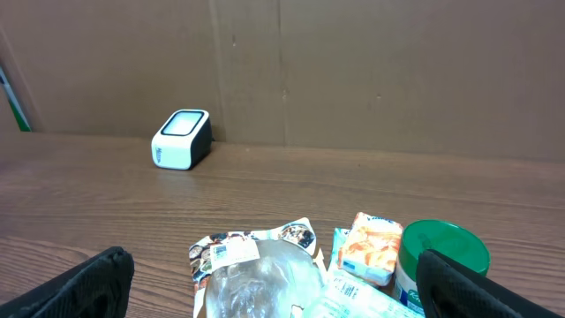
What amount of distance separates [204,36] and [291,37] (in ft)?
0.636

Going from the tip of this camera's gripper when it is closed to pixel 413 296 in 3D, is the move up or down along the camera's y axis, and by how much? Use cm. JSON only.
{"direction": "down", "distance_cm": 8.2}

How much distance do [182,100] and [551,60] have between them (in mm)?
727

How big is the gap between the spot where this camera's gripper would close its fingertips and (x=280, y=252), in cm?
22.2

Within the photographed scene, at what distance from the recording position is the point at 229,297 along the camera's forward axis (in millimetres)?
256

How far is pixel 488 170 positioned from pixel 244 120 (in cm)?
49.9

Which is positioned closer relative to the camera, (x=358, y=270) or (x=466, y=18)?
(x=358, y=270)

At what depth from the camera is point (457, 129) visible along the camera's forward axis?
0.558m

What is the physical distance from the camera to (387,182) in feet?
1.617

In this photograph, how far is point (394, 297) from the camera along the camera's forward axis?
26.0cm

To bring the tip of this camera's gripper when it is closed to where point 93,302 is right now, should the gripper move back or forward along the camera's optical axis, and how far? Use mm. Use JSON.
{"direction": "back", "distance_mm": 18}

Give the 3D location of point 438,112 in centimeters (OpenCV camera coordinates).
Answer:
(30.8, -8.8, 55.5)

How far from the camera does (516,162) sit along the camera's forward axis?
53.5 centimetres

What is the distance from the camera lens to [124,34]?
669 millimetres

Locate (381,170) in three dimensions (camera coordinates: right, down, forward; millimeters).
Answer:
(190, 25, 534)

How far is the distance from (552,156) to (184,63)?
770mm

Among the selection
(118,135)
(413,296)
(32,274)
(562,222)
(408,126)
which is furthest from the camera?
(118,135)

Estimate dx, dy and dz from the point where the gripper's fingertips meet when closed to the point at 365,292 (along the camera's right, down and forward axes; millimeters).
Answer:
(77, 87, 162)

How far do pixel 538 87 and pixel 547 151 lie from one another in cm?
12.8

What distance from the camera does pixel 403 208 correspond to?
0.422 m

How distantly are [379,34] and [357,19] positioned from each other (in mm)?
49

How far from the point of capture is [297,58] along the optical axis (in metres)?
0.584

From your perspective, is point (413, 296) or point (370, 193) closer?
point (413, 296)

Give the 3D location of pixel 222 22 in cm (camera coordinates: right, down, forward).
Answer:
(-11.8, -28.0, 59.2)

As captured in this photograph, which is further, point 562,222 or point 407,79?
point 407,79

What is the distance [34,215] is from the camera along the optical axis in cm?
45.5

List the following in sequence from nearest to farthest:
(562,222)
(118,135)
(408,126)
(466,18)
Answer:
1. (562,222)
2. (466,18)
3. (408,126)
4. (118,135)
